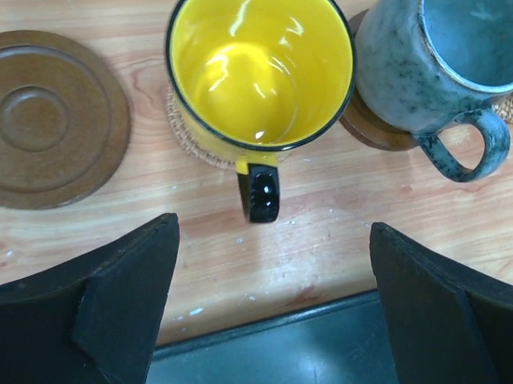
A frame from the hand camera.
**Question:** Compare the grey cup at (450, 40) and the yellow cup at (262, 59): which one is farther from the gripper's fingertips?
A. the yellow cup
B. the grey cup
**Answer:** B

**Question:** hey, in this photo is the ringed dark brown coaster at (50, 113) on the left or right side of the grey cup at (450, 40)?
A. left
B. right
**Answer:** A

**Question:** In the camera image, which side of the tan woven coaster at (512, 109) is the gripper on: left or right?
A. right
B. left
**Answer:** B

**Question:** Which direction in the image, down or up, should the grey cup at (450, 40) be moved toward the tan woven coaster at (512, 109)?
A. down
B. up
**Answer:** A

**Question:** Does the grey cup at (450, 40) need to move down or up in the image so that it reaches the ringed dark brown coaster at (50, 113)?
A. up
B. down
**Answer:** B

